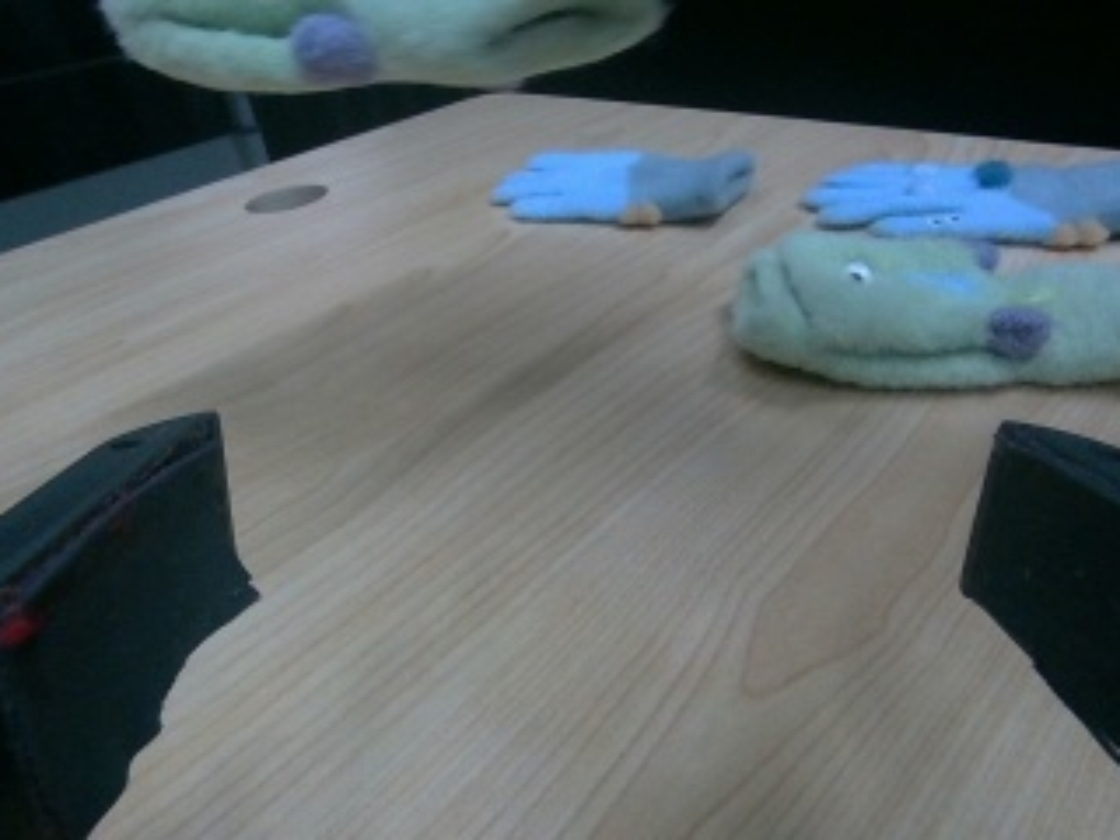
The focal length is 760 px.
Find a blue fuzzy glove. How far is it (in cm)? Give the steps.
Position in the image: (628, 187)
Edges: (495, 189), (747, 189)
Size in pixels = 747 − 495 = 252 px
Physical size ≈ 13.0 cm
Distance from the camera = focal length × physical size ÷ size in pixels = 760 × 13.0 ÷ 252 = 39.2 cm
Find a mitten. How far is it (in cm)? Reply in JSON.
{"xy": [880, 313], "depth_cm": 21.9}
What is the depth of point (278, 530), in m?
0.203
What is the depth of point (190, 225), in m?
0.435
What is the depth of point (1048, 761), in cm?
12.9
